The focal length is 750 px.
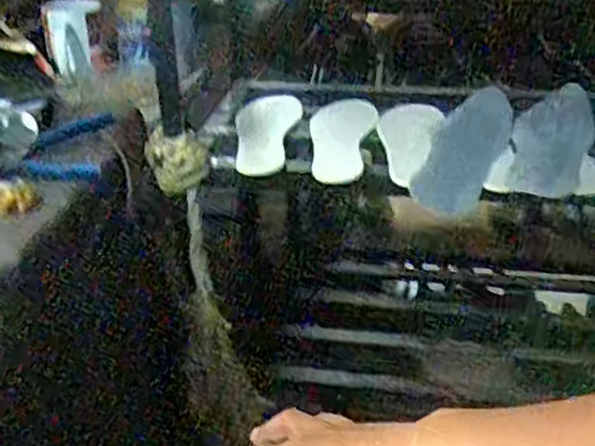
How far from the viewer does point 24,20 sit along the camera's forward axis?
0.908 m

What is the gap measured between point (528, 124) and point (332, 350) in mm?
352

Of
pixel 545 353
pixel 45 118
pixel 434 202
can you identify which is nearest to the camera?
pixel 434 202

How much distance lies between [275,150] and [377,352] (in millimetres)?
299

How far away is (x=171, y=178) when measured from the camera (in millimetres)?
779

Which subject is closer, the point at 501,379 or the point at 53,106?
the point at 53,106

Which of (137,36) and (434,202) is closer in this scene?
(434,202)

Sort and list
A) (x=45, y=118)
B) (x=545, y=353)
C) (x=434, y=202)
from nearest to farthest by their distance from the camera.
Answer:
(x=434, y=202)
(x=45, y=118)
(x=545, y=353)

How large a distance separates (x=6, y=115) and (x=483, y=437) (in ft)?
1.886

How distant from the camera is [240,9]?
1066 millimetres

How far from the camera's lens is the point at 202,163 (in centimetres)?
78.1

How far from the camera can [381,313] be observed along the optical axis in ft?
3.192

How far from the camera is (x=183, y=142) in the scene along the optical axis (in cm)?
78.0

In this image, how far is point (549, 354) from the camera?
0.940 metres

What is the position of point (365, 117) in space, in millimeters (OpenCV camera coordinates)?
(81, -124, 886)

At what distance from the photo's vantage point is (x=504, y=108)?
84.3 cm

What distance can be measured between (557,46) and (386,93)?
263 millimetres

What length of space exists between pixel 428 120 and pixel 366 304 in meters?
0.247

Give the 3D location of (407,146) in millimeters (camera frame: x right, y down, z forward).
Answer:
(115, -80, 789)

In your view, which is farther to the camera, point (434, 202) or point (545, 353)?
point (545, 353)

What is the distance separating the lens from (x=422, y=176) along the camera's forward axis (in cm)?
74.2

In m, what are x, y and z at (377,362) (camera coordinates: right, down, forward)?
(0.099, 0.172, 0.928)

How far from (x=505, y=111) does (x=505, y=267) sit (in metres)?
0.192
